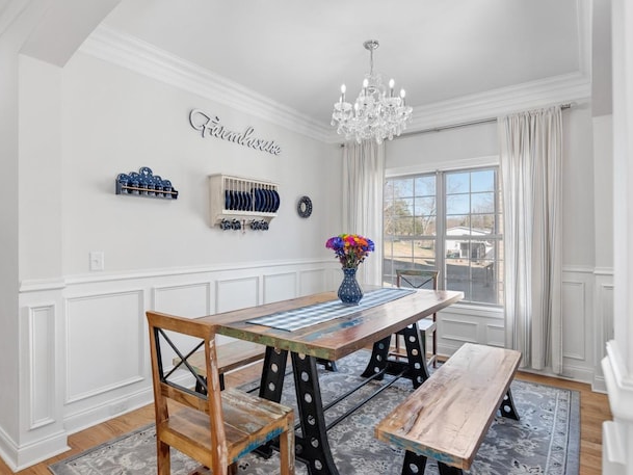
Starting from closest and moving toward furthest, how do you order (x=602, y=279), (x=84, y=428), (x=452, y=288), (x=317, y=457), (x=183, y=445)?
(x=183, y=445) → (x=317, y=457) → (x=84, y=428) → (x=602, y=279) → (x=452, y=288)

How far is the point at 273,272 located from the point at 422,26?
2772 mm

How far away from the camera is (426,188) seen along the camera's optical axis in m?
4.38

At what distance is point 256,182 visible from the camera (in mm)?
3750

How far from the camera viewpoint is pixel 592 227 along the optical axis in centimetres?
335

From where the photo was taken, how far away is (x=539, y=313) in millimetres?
3486

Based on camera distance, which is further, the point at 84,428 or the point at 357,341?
the point at 84,428

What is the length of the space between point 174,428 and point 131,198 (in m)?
1.89

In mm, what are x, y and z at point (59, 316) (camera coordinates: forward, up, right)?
(2351, -499, -1619)

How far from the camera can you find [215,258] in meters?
3.57

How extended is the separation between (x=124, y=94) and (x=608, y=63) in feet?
11.1

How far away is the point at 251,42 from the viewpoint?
9.45 ft

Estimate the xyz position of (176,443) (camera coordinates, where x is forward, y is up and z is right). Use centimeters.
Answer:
(165, -91, -62)

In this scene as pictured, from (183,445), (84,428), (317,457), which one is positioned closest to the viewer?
(183,445)

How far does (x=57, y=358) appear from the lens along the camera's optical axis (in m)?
2.41

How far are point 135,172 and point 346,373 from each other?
257 cm

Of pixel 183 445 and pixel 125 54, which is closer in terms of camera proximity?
pixel 183 445

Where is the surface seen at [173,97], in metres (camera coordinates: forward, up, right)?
(3.21, 1.21, -1.24)

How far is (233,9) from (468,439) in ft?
9.19

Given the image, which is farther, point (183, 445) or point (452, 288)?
point (452, 288)

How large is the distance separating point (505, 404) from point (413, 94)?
301 cm

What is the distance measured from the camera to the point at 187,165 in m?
3.31

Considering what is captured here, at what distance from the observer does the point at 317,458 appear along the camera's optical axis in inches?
77.5
